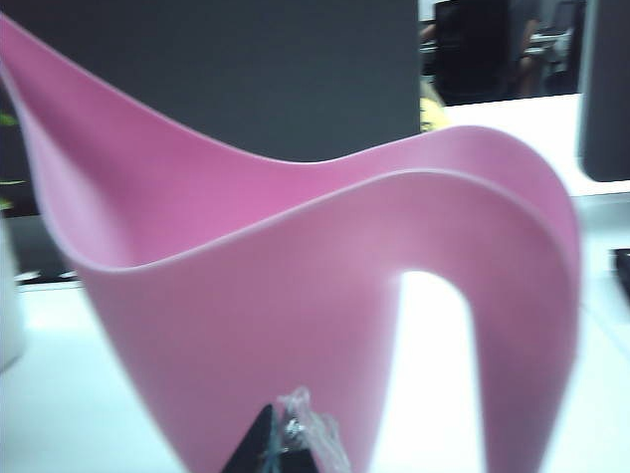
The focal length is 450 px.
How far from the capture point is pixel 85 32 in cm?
54.6

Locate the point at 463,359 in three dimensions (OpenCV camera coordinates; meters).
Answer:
(0.115, 0.096, 0.350)

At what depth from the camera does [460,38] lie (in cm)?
293.2

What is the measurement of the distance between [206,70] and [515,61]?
296.3cm

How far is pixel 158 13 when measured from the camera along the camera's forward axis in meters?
0.52

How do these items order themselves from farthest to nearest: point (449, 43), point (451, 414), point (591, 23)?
point (449, 43), point (591, 23), point (451, 414)

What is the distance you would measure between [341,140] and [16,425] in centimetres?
42.5

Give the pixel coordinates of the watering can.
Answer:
(326,297)

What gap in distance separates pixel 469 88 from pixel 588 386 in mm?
3077

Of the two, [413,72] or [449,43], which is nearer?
[413,72]

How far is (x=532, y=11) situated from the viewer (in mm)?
2887

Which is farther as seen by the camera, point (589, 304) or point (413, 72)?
point (413, 72)

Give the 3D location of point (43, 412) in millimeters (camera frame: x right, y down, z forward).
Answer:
(-207, 134, 350)

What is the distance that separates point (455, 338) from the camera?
374mm

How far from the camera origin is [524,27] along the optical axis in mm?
2884

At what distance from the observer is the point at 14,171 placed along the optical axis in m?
0.63

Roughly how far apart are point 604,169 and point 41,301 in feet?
2.29

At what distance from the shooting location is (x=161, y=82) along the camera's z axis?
1.797 ft
